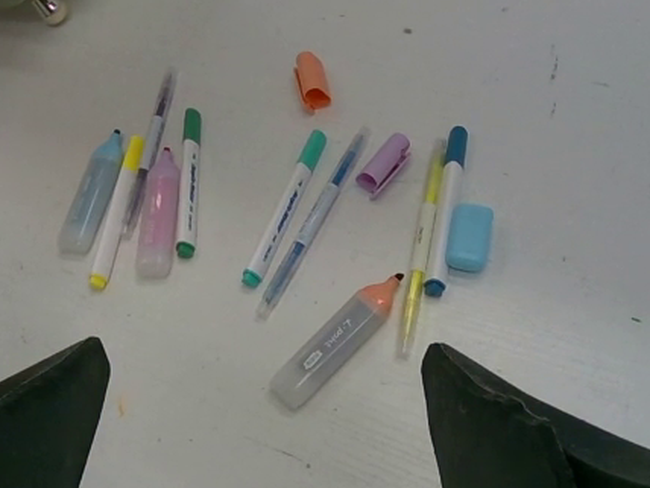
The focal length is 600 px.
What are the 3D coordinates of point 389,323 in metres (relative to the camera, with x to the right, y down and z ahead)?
(0.038, 0.048, 0.357)

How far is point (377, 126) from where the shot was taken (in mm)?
430

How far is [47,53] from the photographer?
51.6cm

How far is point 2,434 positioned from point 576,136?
39.6 centimetres

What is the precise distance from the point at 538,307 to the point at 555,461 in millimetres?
290

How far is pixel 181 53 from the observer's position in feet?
1.617

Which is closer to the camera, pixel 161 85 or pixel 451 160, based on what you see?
pixel 451 160

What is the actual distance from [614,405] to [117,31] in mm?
473

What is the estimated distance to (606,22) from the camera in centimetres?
45.0

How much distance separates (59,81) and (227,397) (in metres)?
0.319

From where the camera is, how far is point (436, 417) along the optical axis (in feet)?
0.449

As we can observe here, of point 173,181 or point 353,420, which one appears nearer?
point 353,420

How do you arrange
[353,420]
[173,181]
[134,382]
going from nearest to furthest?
[353,420] → [134,382] → [173,181]

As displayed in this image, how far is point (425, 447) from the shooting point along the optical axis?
0.320 metres

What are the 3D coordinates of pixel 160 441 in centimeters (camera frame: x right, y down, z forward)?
(-9.8, 11.7, 33.9)

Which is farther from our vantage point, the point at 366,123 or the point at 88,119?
the point at 88,119

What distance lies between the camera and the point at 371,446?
324mm

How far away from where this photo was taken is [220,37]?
1.624 ft

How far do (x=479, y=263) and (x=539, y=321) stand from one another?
48mm

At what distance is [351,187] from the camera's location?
40.8cm

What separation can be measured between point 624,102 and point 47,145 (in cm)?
42.3

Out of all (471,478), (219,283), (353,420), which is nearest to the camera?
(471,478)

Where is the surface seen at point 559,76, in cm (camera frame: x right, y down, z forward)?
(16.2, -11.5, 43.1)
